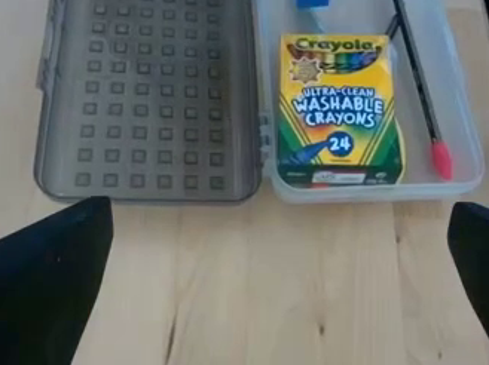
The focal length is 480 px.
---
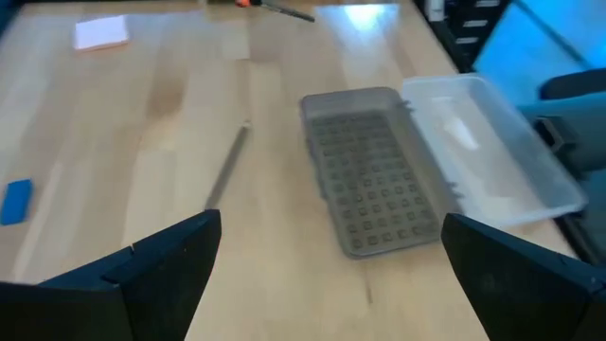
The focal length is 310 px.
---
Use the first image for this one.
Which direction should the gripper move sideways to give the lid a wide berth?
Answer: Right
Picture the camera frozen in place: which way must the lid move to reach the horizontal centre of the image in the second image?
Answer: Left
